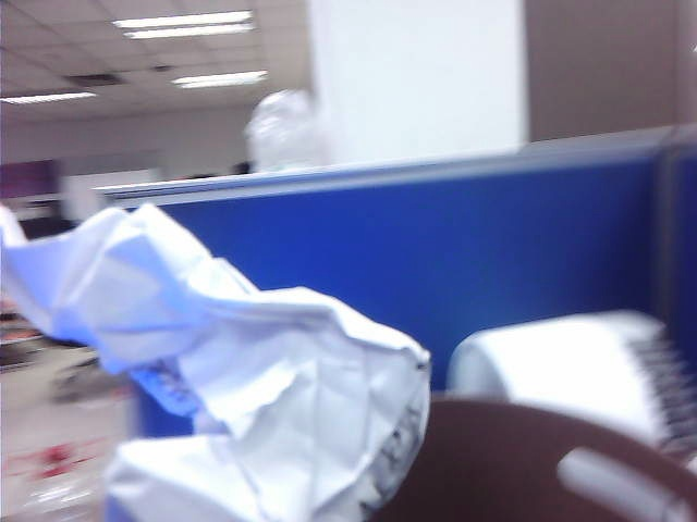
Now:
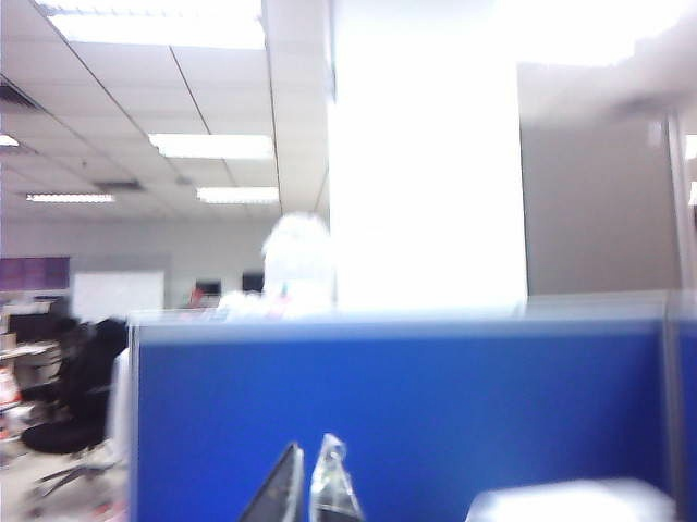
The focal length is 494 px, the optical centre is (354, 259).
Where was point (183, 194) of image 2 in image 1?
[163, 81]
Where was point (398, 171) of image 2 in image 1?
[386, 29]
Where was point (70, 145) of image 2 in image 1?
[34, 36]
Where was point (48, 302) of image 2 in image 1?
[43, 207]
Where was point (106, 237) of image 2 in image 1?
[90, 135]
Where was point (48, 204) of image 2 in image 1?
[24, 106]
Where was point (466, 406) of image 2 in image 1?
[458, 251]
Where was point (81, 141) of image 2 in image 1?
[45, 31]
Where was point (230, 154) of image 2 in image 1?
[207, 32]
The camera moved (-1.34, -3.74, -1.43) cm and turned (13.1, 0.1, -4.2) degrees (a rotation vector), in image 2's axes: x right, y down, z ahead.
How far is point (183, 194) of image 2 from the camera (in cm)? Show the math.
In image 1: (163, 81)
Lens distortion: small
Corrected for the turn = (163, 81) rotated by (-13.1, -0.1, 4.2) degrees = (181, 188)
Shift in y = 188 - 194 = -6 px, too small to triangulate
Depth ~ 505.6 cm
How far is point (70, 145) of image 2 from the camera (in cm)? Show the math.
In image 1: (34, 36)
Lens distortion: small
Corrected for the turn = (34, 36) rotated by (-13.1, -0.1, 4.2) degrees = (69, 140)
Shift in y = 140 - 145 = -5 px, too small to triangulate
Depth ~ 432.6 cm
